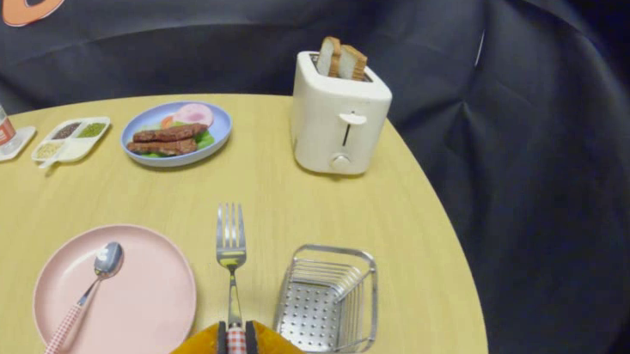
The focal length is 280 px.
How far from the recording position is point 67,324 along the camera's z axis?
0.15 meters

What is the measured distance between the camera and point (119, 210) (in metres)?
0.31

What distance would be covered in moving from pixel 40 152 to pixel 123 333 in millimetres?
448

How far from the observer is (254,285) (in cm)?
28.4

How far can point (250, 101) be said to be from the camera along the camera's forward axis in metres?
0.60

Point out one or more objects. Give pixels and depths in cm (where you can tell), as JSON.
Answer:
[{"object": "pink plate", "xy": [144, 313], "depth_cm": 21.4}, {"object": "silver metal fork", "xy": [229, 252], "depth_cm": 17.6}, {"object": "checked-handled silver spoon", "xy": [93, 289], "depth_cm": 20.9}, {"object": "wire holder", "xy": [328, 301]}]

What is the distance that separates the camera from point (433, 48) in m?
0.70

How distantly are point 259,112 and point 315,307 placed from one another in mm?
451

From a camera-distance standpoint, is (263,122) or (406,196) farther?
(263,122)

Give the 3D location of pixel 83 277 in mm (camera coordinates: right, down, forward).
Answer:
(-261, 130, 216)

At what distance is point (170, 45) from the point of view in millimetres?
567

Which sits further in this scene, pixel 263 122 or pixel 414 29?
pixel 414 29

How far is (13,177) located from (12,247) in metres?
0.21

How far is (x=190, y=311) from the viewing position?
223 mm

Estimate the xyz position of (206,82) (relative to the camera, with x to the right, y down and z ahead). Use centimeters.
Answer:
(-27.3, -30.1, 66.8)

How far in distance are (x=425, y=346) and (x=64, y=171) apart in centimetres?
63.9

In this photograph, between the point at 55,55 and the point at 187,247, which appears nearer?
the point at 187,247

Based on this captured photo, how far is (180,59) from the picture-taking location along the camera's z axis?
1.974 ft
